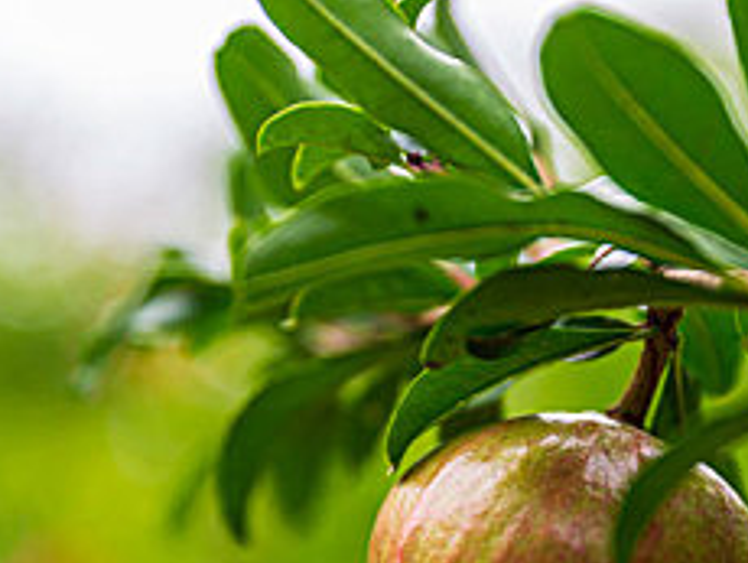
What's the camera depth reading for the spot at pixel 352,60? No need to be exact.
38 cm
What's the camera depth reading for the green leaf at 434,232? No need to be exact.
36 cm
What's the camera depth reading for the fruit stem? No need to be exact.
41 cm
What's the camera depth reading for the spot at pixel 466,506? No need to be exact.
38 cm
What's the camera depth reading for the spot at pixel 460,219? No need to be exact.
36 cm
What's the camera depth reading for the spot at pixel 710,551? No need to be exact.
38 cm
